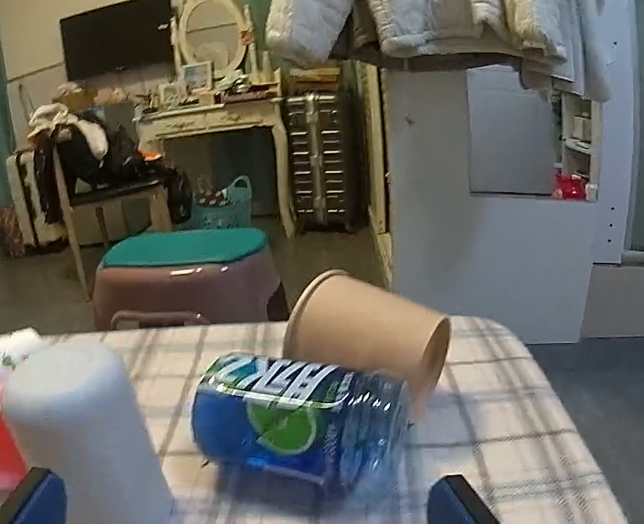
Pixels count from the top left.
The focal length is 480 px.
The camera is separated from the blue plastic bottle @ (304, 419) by 0.23 meters.
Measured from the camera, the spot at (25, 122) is 2.73 meters away.
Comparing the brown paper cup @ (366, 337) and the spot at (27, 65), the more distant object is the spot at (27, 65).
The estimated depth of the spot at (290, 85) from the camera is 2.33 meters.
